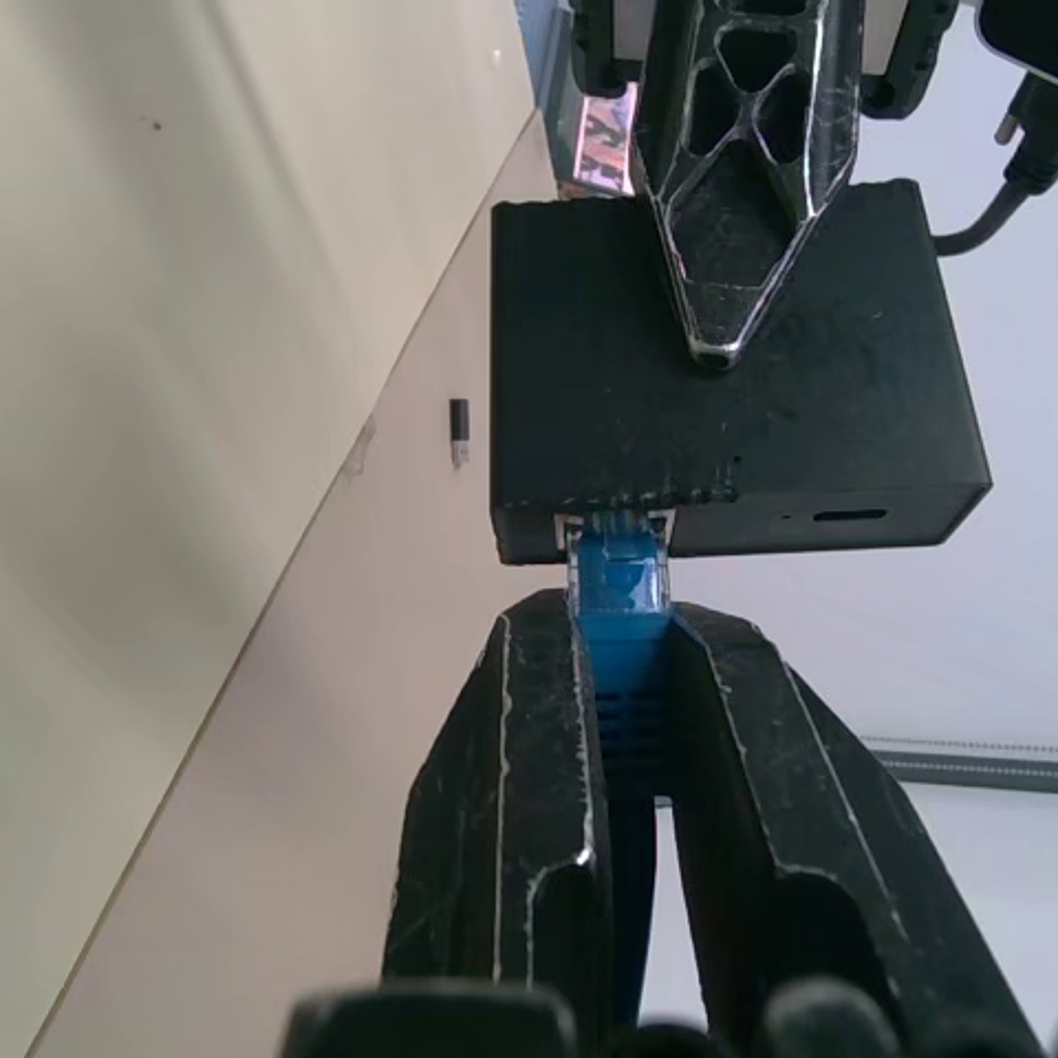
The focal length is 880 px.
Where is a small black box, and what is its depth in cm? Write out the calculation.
Position in the image: (838, 435)
Opposite edges: (492, 383), (959, 361)
Span in the image = √((959 − 492)² + (383 − 361)²) = 468 px
Real span ≈ 5.9 cm
Distance = focal length × real span / span in the image = 880 × 5.9 / 468 = 11.1 cm
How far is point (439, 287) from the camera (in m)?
0.48
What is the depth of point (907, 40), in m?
0.14
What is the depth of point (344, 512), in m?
0.37
